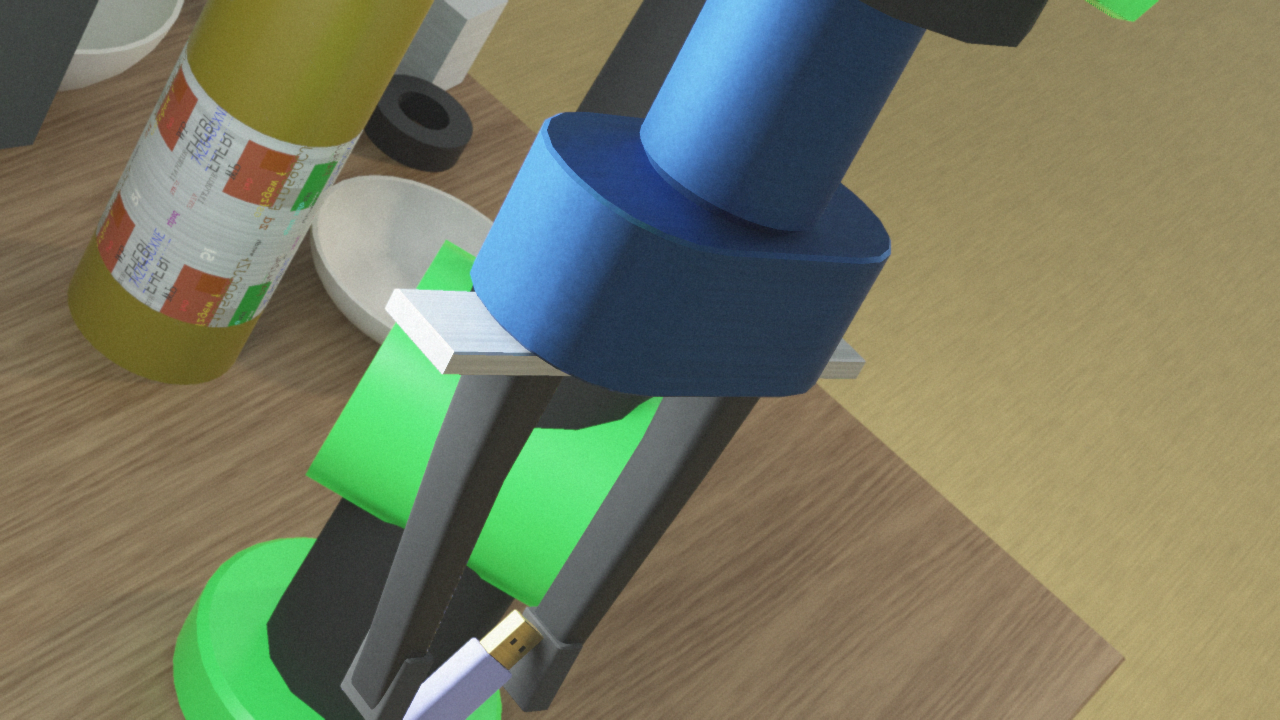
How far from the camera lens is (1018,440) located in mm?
2792

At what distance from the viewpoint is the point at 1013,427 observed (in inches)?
110.46

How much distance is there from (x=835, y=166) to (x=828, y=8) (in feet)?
0.13

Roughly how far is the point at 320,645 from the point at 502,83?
1.77m

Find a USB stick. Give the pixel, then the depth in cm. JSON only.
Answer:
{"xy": [474, 672], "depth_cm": 63.6}

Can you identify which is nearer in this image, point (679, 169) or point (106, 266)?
point (679, 169)

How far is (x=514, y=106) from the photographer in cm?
278.2

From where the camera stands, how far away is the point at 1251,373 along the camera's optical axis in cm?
315.1

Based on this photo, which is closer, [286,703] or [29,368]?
[286,703]

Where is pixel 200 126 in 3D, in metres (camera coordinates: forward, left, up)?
(1.167, 0.195, 0.103)

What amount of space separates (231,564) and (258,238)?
0.16m

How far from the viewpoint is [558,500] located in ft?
3.28

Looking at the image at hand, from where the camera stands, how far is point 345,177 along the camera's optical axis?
1.44 metres

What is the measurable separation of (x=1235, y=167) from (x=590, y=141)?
309.8 centimetres

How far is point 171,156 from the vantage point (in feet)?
3.88

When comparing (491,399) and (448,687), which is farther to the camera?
(448,687)

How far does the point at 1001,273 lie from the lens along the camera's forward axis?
3031 millimetres

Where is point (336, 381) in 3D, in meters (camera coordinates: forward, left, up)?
(1.313, 0.151, -0.011)
